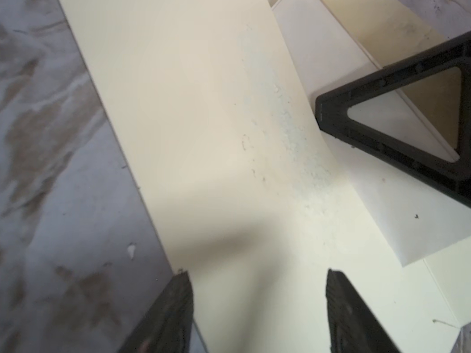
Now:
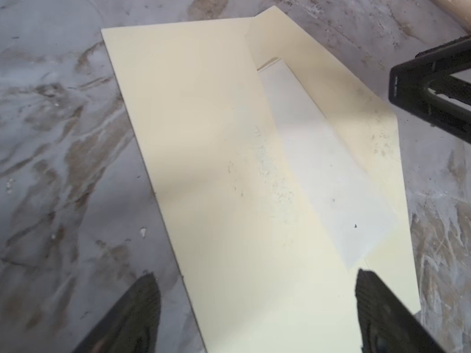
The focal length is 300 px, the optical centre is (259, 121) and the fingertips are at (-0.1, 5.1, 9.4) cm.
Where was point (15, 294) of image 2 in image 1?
out of view
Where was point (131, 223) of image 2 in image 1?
[113, 238]
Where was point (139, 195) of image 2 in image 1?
[125, 194]
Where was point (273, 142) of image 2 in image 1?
[300, 105]
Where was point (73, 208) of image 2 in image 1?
[19, 216]
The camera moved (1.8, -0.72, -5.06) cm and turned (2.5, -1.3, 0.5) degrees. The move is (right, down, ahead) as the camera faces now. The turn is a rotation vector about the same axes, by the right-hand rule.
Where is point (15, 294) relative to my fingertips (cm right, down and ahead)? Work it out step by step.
In image 1: out of view, so can't triangulate
Estimated depth ≈ 11.7 cm
Right of the camera ≈ -9.5 cm
Down from the camera ≈ 6.3 cm
From the fingertips = (right, down, depth) - fingertips = (-9.5, 6.3, 11.7) - (-0.1, 5.1, 9.4) = (-9.4, 1.2, 2.3) cm
Between the fingers? no
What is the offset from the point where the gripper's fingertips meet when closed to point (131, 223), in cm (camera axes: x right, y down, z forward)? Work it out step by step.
In image 1: (113, 238)
Lens distortion: small
Without the rotation = (113, 238) rotated by (-2.5, 1.3, -0.5) degrees = (120, 253)
Parallax in y = 253 - 223 = 30 px
Pixels from centre = 253 - 121 = 132 px
Depth = (focal length · move down - pixels from centre · move ahead) / parallax = (300 · (-0.72) - 132 · (-5.06)) / 30 = (-216 - (-667.92)) / 30 = 451.92 / 30 = 15.1 cm
Right of the camera ≈ -6.4 cm
Down from the camera ≈ 4.8 cm
From the fingertips = (right, down, depth) - fingertips = (-6.4, 4.8, 15.1) - (-0.1, 5.1, 9.4) = (-6.3, -0.3, 5.7) cm
Between the fingers? no
